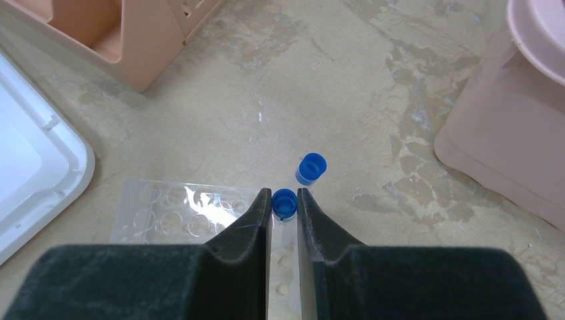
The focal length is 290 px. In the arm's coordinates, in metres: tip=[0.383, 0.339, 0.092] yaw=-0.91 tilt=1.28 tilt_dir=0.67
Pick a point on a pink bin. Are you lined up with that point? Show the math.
Pink bin: pixel (501, 136)
Spot straight below the gripper: (284, 194)
Error right in the picture ≈ 0.119 m
Error up in the picture ≈ 0.031 m
Picture right, in the arm's axes = (cos(yaw), sin(yaw)) = (cos(-0.91), sin(-0.91)) = (0.614, -0.790)
Picture up, in the arm's axes = (-sin(yaw), cos(yaw)) = (0.790, 0.614)
Move = error right · picture right + error up · picture up = 0.119 · (0.614, -0.790) + 0.031 · (0.790, 0.614) = (0.098, -0.075) m
New position = tip + move = (0.383, 0.339) + (0.098, -0.075) = (0.481, 0.264) m
Distance to move = √(0.098² + (-0.075)²) = 0.123 m
Lined up (within 0.02 m)? 0.123 ≥ 0.02, so no
